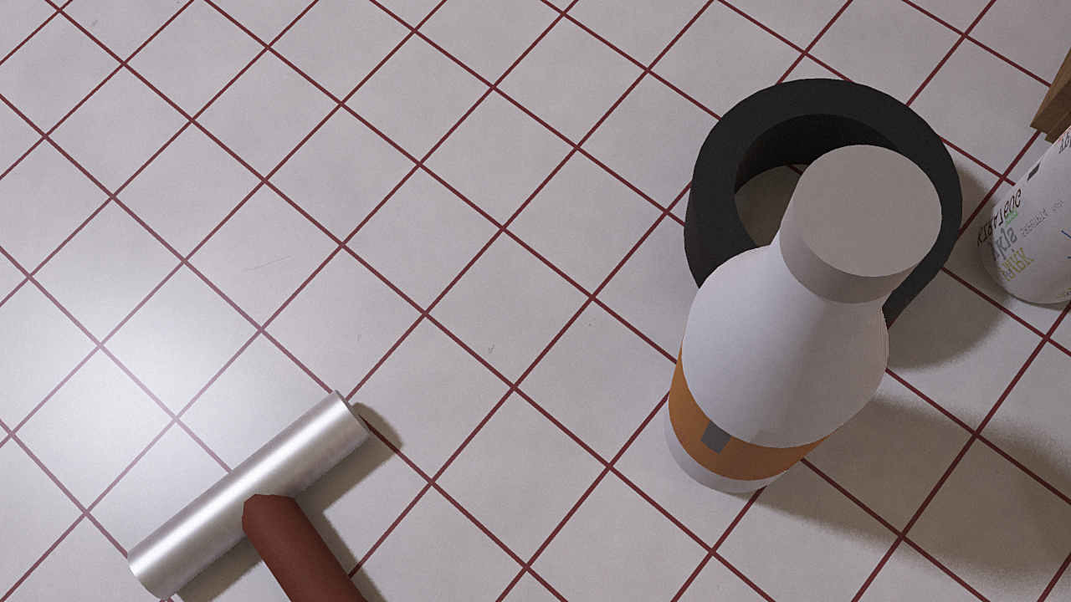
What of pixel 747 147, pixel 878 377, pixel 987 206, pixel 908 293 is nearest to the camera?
pixel 878 377

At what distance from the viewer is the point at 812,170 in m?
0.194

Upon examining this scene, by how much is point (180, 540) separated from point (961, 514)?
33.0 cm

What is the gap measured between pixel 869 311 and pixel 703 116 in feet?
0.867

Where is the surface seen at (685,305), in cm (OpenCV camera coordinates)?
(7.0, 0.2, 42.8)

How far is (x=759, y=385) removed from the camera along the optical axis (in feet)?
0.837

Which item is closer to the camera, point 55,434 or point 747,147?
point 747,147

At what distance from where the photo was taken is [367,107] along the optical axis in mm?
476

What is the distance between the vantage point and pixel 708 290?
0.275 meters

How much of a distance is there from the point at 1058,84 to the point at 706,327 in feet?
0.900

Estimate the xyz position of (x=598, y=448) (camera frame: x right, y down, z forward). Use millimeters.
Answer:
(28, 66, 410)

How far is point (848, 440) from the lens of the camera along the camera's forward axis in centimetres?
40.2

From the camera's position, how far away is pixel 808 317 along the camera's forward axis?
0.217m

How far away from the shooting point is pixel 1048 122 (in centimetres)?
43.4

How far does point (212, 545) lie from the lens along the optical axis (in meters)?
0.388

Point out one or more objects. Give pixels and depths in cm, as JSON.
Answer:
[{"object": "hammer", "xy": [263, 513], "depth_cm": 38.7}]

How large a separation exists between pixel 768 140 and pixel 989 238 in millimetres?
107

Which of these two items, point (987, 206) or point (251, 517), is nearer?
point (251, 517)
